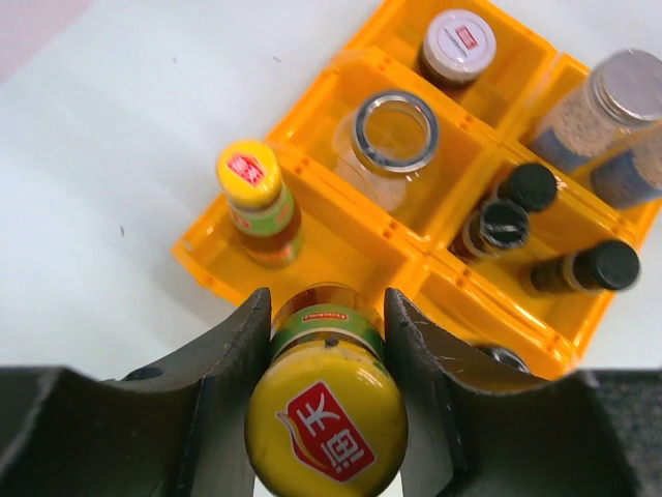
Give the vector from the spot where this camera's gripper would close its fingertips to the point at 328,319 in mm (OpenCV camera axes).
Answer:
(0, 3, -39)

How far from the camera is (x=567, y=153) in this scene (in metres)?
0.344

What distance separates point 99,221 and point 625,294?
0.537 m

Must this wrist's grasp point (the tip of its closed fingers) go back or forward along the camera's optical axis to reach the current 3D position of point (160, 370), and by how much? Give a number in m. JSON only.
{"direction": "back", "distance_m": 0.072}

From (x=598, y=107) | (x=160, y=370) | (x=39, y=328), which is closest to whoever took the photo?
(x=160, y=370)

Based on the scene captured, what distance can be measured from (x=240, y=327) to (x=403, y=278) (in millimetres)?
230

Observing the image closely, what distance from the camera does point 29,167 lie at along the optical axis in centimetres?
38.8

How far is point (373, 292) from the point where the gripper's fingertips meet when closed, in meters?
0.247

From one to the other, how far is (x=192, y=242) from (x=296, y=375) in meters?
0.293

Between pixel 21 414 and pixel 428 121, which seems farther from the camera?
pixel 428 121

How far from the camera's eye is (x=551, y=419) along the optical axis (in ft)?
0.104

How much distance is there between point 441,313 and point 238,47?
0.351 meters

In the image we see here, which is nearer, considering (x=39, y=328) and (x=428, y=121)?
(x=428, y=121)

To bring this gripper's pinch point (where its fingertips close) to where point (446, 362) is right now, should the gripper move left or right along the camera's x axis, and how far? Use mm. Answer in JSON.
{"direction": "right", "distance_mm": 24}

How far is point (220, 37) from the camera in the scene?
0.439 metres

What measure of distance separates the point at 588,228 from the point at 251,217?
298 millimetres

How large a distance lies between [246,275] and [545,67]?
0.338 m

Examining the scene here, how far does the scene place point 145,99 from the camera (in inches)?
16.34

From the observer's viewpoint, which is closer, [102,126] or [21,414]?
[21,414]

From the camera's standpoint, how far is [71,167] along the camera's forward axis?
392mm

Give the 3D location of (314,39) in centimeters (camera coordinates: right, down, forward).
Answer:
(-2.3, -22.5, 45.0)

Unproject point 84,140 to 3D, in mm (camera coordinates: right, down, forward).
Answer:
(-250, -102, 400)

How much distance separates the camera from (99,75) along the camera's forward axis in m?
0.416

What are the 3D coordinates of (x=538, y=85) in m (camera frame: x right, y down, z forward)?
(0.186, -0.144, 0.370)

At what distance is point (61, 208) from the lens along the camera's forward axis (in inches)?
15.05

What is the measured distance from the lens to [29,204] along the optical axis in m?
0.380

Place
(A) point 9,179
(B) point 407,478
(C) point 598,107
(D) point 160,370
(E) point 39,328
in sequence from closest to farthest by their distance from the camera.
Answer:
1. (B) point 407,478
2. (D) point 160,370
3. (C) point 598,107
4. (E) point 39,328
5. (A) point 9,179
